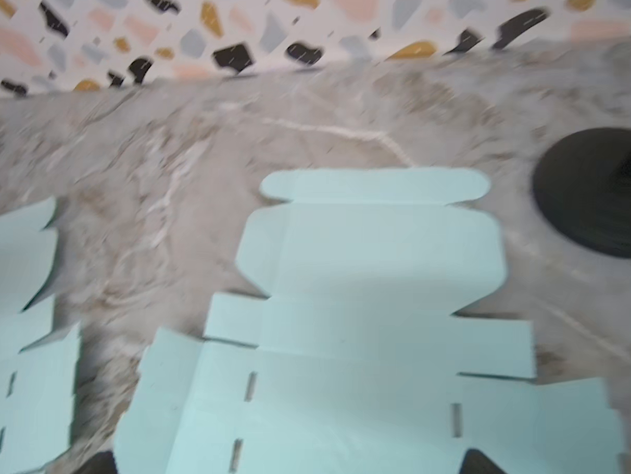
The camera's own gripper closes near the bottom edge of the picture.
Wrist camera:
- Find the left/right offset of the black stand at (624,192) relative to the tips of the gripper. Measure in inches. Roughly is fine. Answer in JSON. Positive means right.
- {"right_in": 10}
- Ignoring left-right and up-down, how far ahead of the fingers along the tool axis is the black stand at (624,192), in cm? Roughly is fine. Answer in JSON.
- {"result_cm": 19}
